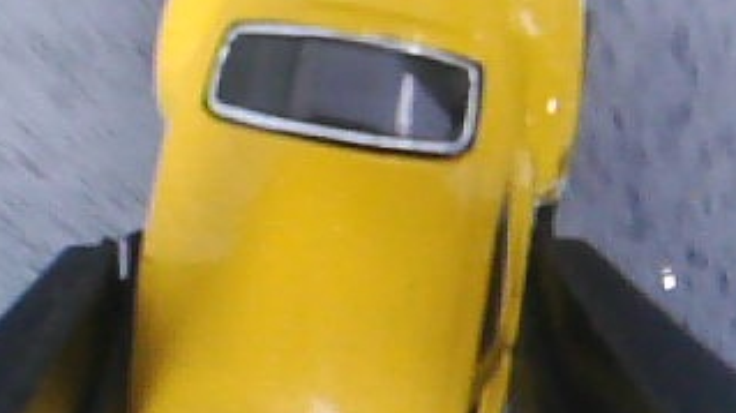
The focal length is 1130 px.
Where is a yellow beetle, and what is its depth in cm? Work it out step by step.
Location: (370, 49)
Edge pixels: (143, 244), (522, 280)
Apparent size = √((522 − 143)² + (280 − 244)²) = 381 px
Actual size ≈ 3.8 cm
Depth = focal length × actual size / apparent size = 1130 × 3.8 / 381 = 11.3 cm
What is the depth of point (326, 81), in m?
0.112
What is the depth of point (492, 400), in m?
0.111
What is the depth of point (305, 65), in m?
0.113
